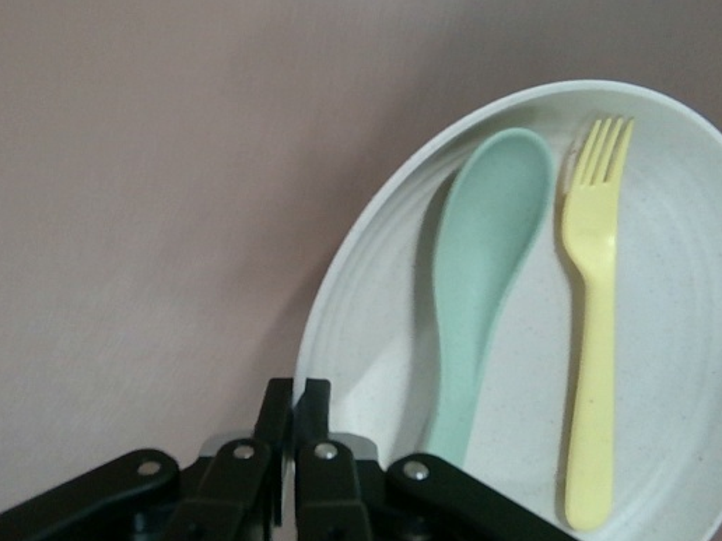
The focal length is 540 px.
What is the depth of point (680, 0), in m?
0.227
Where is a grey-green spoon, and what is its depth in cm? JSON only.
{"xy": [500, 196], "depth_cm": 17.0}
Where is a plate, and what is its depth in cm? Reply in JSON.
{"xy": [696, 266], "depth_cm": 19.1}
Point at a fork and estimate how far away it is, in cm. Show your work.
Pixel: (593, 196)
Edges: (577, 528), (600, 121)
Size in pixels = √((600 - 577)² + (528 - 121)²) = 408 px
Actual size ≈ 14.4 cm
Depth = focal length · actual size / size in pixels = 540 · 14.4 / 408 = 19.1 cm
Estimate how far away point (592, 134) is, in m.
0.172
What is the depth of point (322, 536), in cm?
8.5
